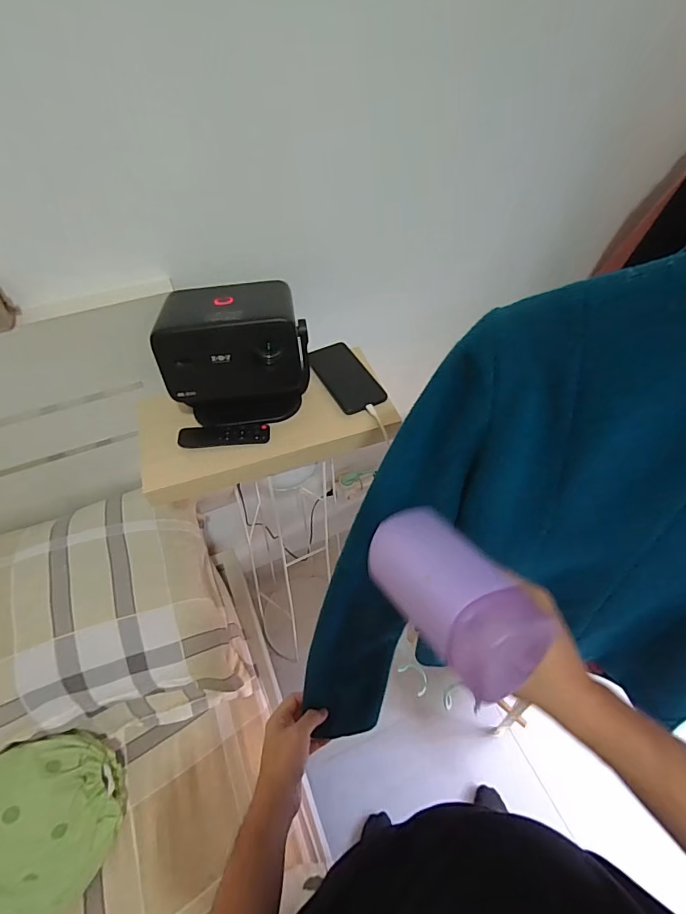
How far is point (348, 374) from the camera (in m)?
0.73
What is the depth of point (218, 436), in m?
0.65
